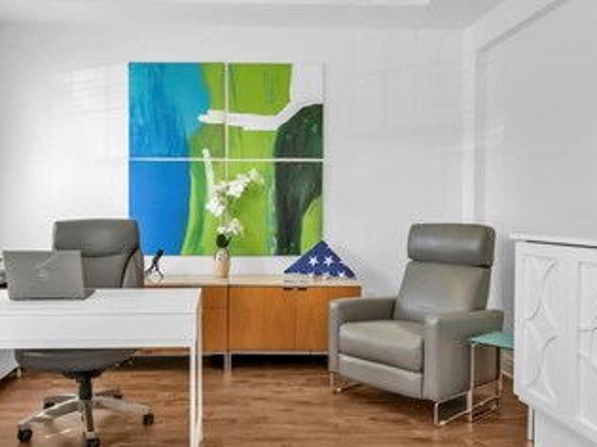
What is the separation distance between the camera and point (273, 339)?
434 centimetres

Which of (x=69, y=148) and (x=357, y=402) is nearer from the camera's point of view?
(x=357, y=402)

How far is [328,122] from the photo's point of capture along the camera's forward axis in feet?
15.8

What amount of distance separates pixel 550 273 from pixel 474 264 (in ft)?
3.60

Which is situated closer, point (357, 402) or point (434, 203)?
point (357, 402)

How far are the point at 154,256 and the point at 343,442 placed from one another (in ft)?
7.43

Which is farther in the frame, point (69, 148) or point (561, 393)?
point (69, 148)

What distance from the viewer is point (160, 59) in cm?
465

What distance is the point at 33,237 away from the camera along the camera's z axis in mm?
4580

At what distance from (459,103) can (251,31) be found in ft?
6.04

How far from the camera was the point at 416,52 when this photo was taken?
4873 mm

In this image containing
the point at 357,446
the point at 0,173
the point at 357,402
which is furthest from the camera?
the point at 0,173

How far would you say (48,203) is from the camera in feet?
15.1

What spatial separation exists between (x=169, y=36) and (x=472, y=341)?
329 cm

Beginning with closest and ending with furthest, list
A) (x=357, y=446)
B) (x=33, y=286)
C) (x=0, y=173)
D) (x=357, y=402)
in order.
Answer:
(x=33, y=286) < (x=357, y=446) < (x=357, y=402) < (x=0, y=173)

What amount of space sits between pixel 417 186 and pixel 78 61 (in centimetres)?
301

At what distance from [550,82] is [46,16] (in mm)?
3681

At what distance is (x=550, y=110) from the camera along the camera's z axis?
3829mm

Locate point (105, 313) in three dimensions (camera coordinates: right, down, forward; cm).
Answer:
(-77, 36, 222)

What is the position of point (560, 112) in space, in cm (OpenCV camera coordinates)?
(163, -70, 373)

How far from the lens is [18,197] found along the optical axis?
4562 millimetres

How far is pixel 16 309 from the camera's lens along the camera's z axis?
221cm

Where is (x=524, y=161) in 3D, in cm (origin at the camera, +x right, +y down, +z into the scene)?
(157, -44, 415)
